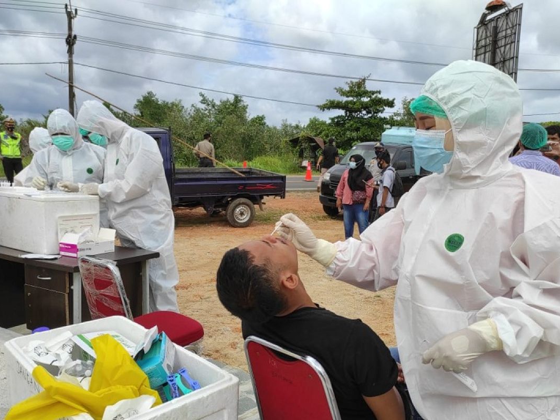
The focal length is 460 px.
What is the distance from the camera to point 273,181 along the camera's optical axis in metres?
9.56

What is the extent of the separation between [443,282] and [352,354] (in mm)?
364

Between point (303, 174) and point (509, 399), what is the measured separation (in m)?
24.1

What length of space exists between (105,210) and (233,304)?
9.45 feet

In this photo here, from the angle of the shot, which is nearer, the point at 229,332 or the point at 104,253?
the point at 104,253

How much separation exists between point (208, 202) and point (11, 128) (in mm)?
4856

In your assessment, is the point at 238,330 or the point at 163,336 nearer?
the point at 163,336

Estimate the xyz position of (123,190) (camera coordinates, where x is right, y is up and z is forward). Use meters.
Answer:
(-1.24, 0.15, 3.64)

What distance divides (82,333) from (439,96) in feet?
5.46

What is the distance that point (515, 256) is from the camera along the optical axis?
1.39 metres

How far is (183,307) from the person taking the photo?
16.0 feet

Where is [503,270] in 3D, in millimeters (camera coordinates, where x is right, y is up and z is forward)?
(683, -185, 1432)

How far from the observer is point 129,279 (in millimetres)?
3382

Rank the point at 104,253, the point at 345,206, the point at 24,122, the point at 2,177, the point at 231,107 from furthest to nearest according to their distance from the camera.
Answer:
the point at 231,107, the point at 24,122, the point at 2,177, the point at 345,206, the point at 104,253

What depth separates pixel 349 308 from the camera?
199 inches

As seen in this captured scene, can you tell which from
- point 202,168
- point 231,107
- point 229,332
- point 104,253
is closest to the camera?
point 104,253

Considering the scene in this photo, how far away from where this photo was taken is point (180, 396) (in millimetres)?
1466

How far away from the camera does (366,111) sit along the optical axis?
28.2 m

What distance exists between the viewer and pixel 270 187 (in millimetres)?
9506

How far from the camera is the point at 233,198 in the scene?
9438 mm

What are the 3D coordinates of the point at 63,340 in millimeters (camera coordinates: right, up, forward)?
(-848, -512, 1804)

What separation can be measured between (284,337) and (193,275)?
470 centimetres

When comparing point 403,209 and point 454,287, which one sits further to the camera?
point 403,209
